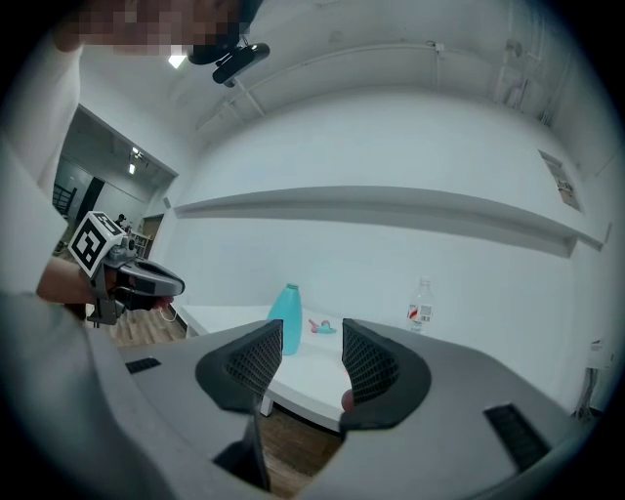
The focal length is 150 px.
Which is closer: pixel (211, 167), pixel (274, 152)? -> Pixel (274, 152) is nearer the lens.
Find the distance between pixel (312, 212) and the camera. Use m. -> 1.034 m.
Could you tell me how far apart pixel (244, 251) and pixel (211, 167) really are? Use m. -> Just about 1.742 m.
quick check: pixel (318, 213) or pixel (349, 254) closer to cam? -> Pixel (349, 254), it seems.
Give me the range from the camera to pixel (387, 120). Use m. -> About 0.854 m from the camera.
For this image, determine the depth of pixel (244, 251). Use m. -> 1.200 m from the camera.
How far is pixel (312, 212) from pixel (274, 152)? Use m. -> Straight line: 0.755 m.
